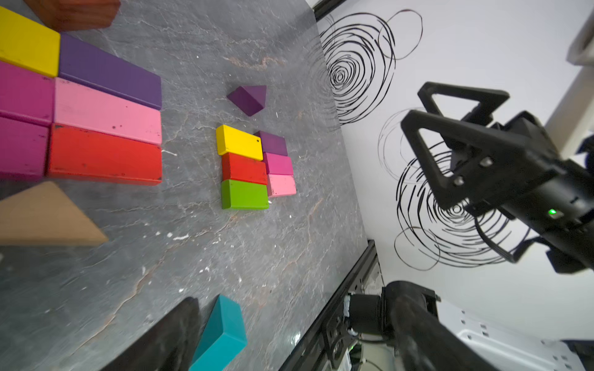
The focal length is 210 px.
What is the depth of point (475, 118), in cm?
22.6
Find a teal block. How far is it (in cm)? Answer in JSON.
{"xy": [223, 340], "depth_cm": 17.3}
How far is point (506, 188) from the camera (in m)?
0.145
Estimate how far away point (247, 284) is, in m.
0.234
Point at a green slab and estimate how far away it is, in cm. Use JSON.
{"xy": [242, 195], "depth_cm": 23.6}
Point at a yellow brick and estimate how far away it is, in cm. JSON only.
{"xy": [236, 142], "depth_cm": 24.6}
